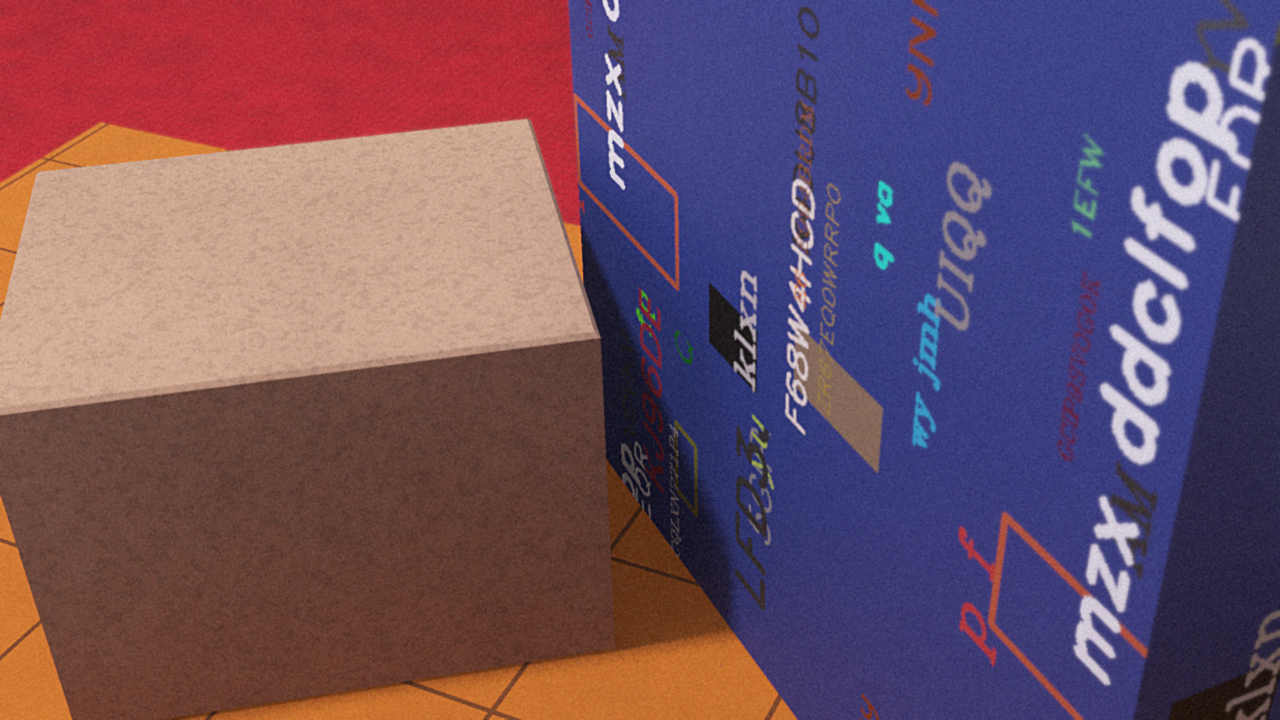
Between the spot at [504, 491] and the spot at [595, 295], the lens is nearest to the spot at [504, 491].
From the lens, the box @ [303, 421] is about 24.7 centimeters away.
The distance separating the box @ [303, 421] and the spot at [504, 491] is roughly 3.5 centimeters.
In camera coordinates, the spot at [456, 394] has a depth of 25.0 centimeters.
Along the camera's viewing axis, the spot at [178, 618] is 26.4 centimeters out.
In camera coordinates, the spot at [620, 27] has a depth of 26.5 centimeters.
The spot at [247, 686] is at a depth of 27.5 centimeters.
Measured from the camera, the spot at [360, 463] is 25.4 centimeters away.
